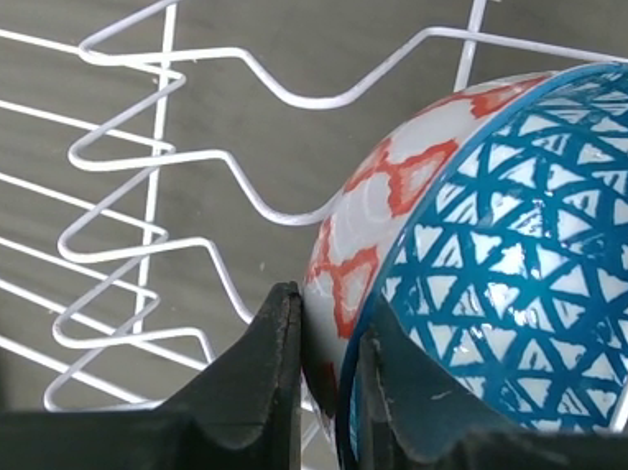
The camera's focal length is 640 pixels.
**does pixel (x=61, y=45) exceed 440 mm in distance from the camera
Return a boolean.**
false

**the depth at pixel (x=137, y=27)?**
approx. 272 mm

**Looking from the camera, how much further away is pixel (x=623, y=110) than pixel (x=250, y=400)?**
approx. 68 mm

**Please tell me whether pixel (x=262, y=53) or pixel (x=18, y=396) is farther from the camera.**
pixel (x=18, y=396)

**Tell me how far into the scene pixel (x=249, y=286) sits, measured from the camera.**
approx. 281 mm

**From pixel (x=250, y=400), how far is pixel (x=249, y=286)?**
approx. 199 mm

